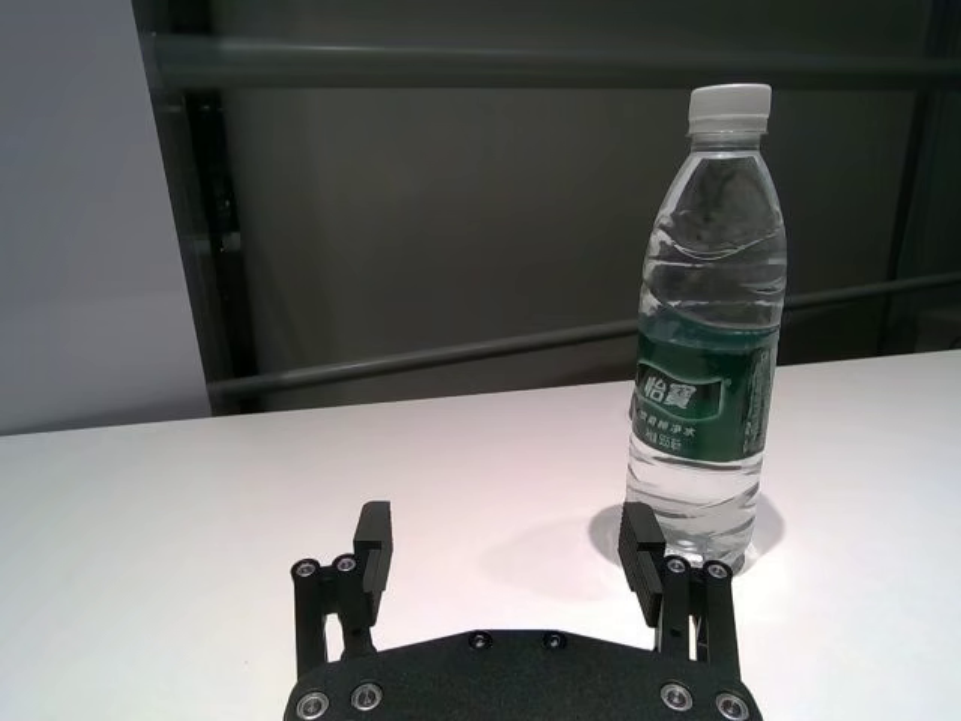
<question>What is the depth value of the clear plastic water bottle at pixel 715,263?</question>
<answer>It's 23.6 centimeters away.</answer>
